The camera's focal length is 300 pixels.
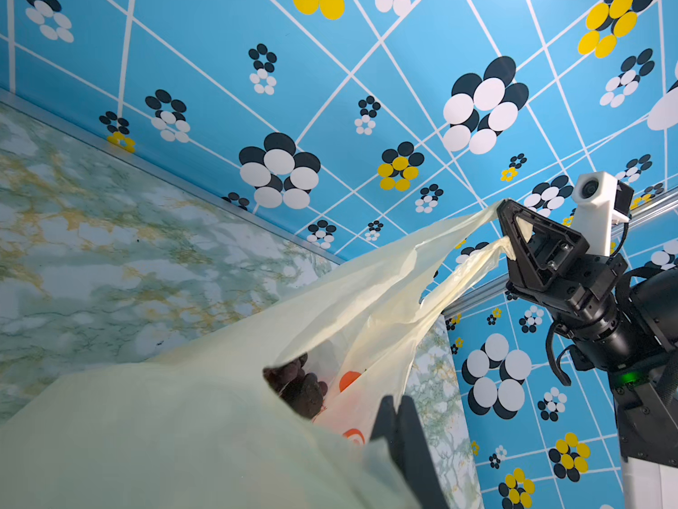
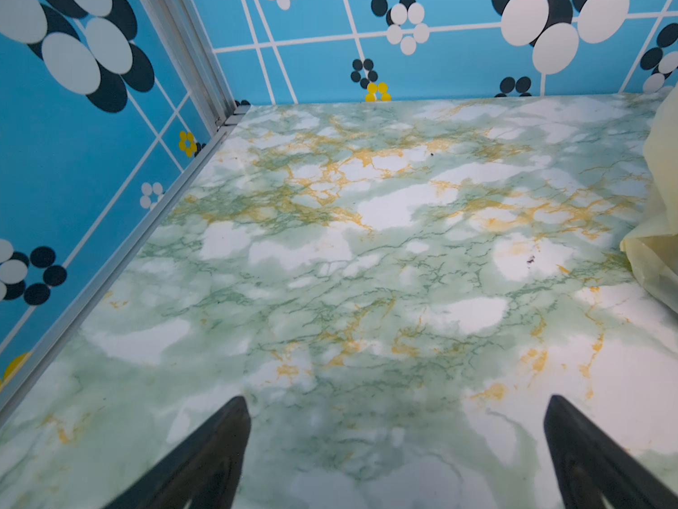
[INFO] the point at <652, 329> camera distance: 15.6 cm
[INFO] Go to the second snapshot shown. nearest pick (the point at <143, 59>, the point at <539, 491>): the point at <539, 491>
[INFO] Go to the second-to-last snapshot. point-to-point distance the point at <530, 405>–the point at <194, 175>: 96.3 cm
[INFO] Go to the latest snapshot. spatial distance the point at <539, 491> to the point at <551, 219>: 18.0 cm
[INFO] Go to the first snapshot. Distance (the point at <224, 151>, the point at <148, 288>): 24.7 cm
